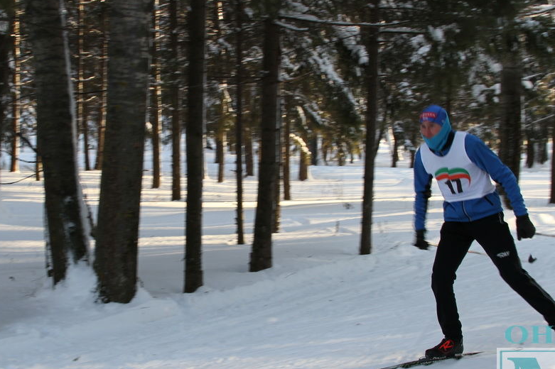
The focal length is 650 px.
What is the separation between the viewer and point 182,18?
1539 cm

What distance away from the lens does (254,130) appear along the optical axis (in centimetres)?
2050

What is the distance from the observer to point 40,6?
876 cm

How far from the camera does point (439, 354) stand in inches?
210

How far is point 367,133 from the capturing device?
1236 cm

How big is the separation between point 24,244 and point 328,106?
7.75 metres

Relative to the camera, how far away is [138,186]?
27.3 feet

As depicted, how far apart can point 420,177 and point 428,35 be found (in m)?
6.33

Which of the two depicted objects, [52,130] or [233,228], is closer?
[52,130]

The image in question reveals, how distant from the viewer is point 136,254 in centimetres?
845

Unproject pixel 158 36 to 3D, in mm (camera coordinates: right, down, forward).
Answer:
(-3126, -3866, 16992)

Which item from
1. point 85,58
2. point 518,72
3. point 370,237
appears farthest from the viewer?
point 85,58

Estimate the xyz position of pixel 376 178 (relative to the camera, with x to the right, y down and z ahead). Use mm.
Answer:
(6013, -356, 40184)

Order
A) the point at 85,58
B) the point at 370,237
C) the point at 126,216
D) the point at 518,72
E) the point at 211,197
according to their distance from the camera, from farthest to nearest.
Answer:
the point at 211,197 → the point at 85,58 → the point at 518,72 → the point at 370,237 → the point at 126,216

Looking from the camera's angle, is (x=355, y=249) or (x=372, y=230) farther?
(x=372, y=230)

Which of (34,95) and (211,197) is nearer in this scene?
(34,95)

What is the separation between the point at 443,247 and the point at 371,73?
716cm

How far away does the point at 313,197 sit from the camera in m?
30.2

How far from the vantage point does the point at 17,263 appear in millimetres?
12700

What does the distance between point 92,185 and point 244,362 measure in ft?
70.9

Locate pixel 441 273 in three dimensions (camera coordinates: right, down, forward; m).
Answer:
(1.32, 0.72, 5.30)

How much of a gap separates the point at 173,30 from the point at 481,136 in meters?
19.3

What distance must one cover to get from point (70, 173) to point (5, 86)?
7413 mm
